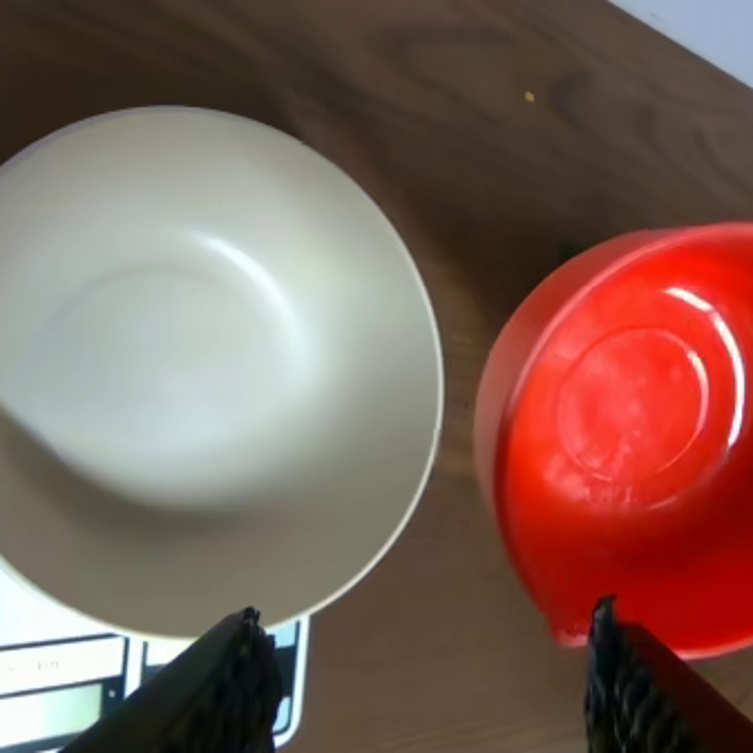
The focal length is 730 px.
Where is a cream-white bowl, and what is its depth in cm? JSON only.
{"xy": [177, 367], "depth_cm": 28.2}
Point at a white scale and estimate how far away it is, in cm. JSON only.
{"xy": [14, 671], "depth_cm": 25.8}
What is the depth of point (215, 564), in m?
0.263
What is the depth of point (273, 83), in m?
0.358
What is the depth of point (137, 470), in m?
0.273
